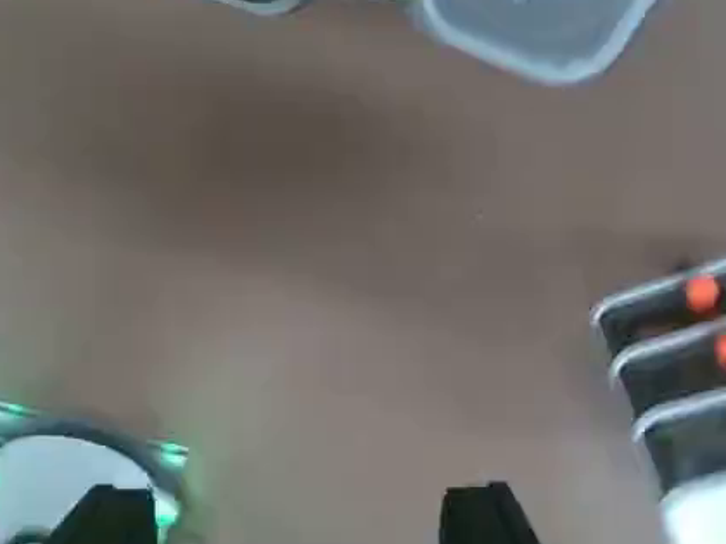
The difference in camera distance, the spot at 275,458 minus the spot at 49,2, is 23.5 centimetres.
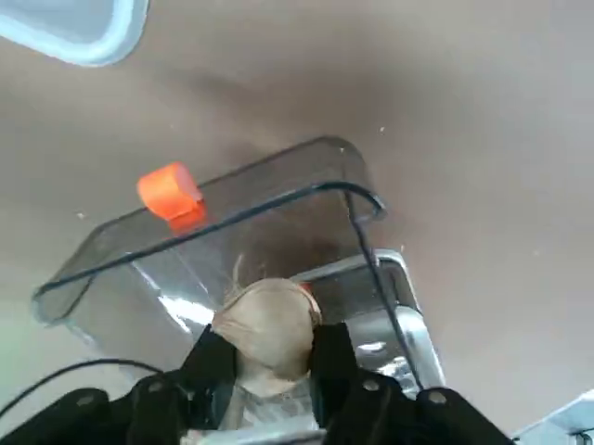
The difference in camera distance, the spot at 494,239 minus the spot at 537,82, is 5.7 centimetres.
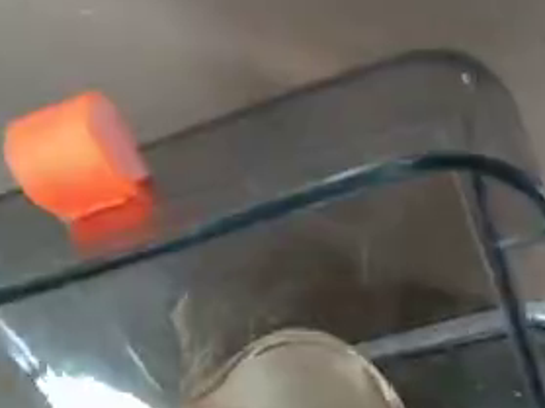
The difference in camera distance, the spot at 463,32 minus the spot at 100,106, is 6.0 centimetres.
